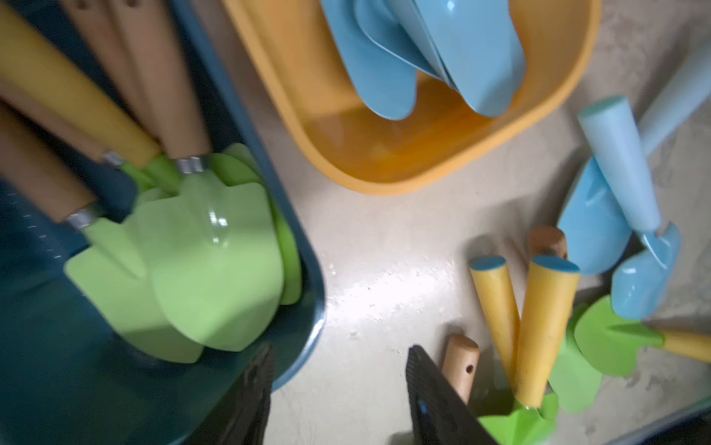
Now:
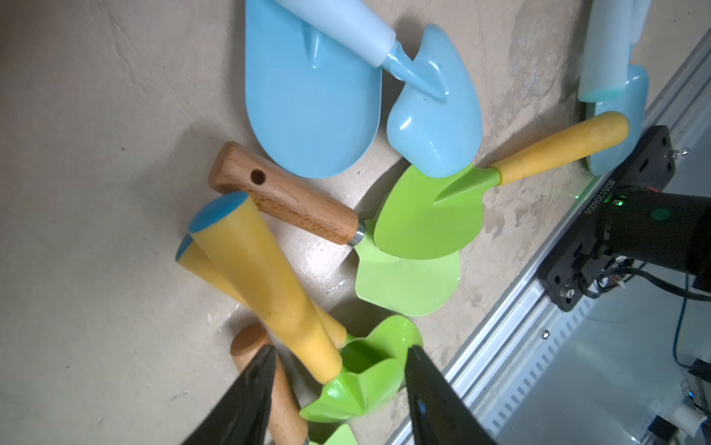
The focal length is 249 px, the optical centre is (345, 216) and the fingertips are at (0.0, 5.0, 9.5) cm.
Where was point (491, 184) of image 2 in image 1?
[652, 342]
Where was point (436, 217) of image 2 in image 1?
[605, 340]
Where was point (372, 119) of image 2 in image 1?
[613, 256]
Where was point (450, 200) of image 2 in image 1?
[617, 335]
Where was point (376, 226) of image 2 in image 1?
[574, 321]
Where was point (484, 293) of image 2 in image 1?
[598, 429]
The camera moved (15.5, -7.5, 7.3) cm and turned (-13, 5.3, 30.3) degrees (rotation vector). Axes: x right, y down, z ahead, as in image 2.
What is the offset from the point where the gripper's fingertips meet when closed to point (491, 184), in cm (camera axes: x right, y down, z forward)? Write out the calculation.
In image 1: (652, 342)
Lens distortion: small
Without the rotation = (652, 342) rotated by (13, -5.3, -30.3) degrees = (602, 129)
Parallax in x = 602 - 491 = 111 px
Pixels from centre = 602 - 345 = 257 px
Depth = (focal length · move right - pixels from centre · move ahead) / parallax = (249 · 15.5 - 257 · 7.3) / 111 = (3859.5 - 1876.1) / 111 = 1983.4 / 111 = 17.9 cm
Right of the camera = (x - centre x) · depth / focal length = (491 - 345) · 17.9 / 249 = 10.5 cm
Down from the camera = (y - centre y) · depth / focal length = (184 - 216) · 17.9 / 249 = -2.3 cm
Offset = (right, down, depth) - fingertips = (10.5, -2.3, 17.9) - (0.0, 5.0, 9.5) = (10.5, -7.3, 8.4) cm
If I closed now, would that point be between the fingertips? no
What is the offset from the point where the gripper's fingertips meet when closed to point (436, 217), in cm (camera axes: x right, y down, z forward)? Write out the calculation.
In image 1: (605, 340)
Lens distortion: small
Without the rotation = (605, 340) rotated by (13, -5.3, -30.3) degrees = (566, 148)
Parallax in x = 566 - 436 = 130 px
Pixels from centre = 566 - 345 = 221 px
Depth = (focal length · move right - pixels from centre · move ahead) / parallax = (249 · 15.5 - 221 · 7.3) / 130 = (3859.5 - 1613.3) / 130 = 2246.2 / 130 = 17.3 cm
Right of the camera = (x - centre x) · depth / focal length = (436 - 345) · 17.3 / 249 = 6.3 cm
Down from the camera = (y - centre y) · depth / focal length = (217 - 216) · 17.3 / 249 = 0.1 cm
Offset = (right, down, depth) - fingertips = (6.3, 0.1, 17.3) - (0.0, 5.0, 9.5) = (6.3, -4.9, 7.8) cm
If I closed now, would that point be between the fingertips? no
